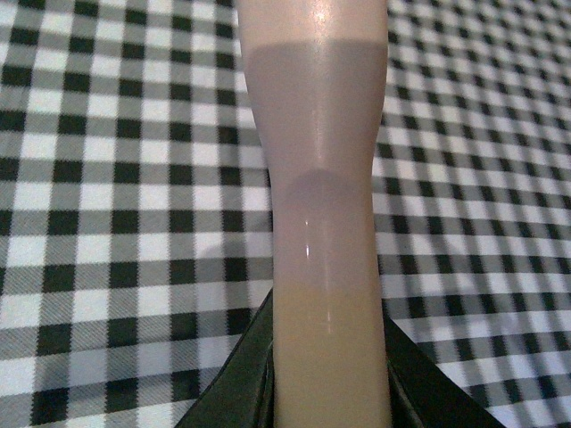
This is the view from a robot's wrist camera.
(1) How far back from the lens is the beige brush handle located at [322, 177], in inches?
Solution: Approx. 3.0 inches.
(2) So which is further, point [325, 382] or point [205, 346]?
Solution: Point [205, 346].
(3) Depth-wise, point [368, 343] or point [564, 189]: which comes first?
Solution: Point [368, 343].
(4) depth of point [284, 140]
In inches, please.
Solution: Approx. 3.3 inches.
